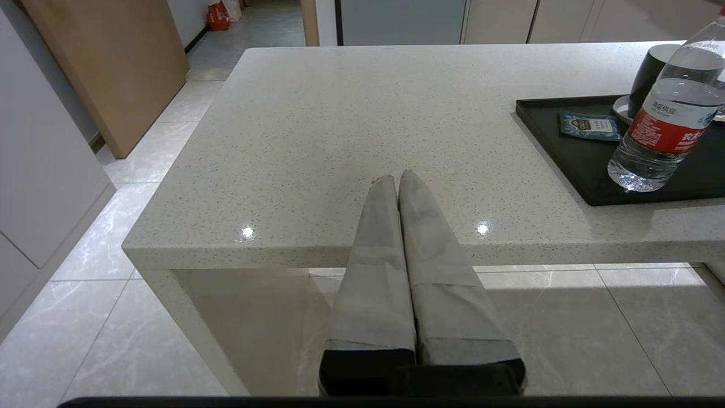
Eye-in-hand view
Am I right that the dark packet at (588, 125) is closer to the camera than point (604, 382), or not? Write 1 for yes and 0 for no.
1
